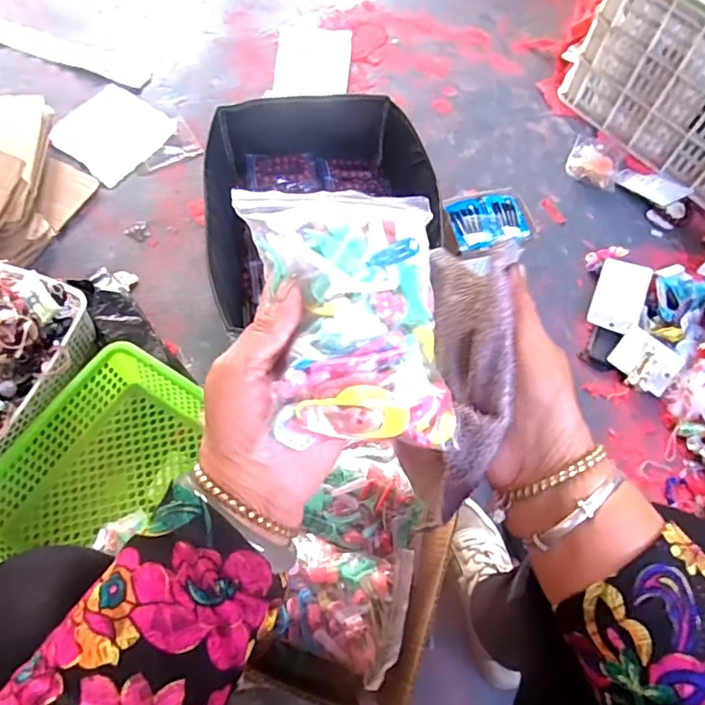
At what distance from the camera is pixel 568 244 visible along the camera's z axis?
1023 millimetres

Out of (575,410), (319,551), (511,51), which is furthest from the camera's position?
(511,51)

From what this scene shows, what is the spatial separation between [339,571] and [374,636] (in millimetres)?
60

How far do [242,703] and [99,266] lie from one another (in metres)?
0.698

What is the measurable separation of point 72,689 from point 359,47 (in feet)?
4.351

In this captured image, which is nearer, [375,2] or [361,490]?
[361,490]

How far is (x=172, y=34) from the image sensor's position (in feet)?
4.092

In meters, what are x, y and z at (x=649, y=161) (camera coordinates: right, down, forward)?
(0.618, -0.398, 1.138)

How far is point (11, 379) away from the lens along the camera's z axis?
2.403 ft

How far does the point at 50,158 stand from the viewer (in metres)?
1.030

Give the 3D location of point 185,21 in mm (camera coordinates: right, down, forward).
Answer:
(-390, -774, 1275)

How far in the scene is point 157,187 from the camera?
104.5 cm

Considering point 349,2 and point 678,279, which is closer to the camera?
point 678,279

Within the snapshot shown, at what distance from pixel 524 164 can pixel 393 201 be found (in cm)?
91.5

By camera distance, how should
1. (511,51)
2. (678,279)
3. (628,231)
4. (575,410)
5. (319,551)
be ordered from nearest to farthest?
1. (575,410)
2. (319,551)
3. (678,279)
4. (628,231)
5. (511,51)

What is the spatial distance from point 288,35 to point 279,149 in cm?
46.6

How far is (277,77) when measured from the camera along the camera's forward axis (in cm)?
118.5

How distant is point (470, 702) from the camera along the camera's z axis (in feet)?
2.258

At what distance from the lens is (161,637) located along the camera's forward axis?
0.790 feet

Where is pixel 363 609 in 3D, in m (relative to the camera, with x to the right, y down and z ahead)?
(0.010, 0.219, 0.464)

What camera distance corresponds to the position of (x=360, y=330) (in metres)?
0.267

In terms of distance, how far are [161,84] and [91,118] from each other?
166 mm

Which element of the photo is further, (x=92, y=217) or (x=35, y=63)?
(x=35, y=63)
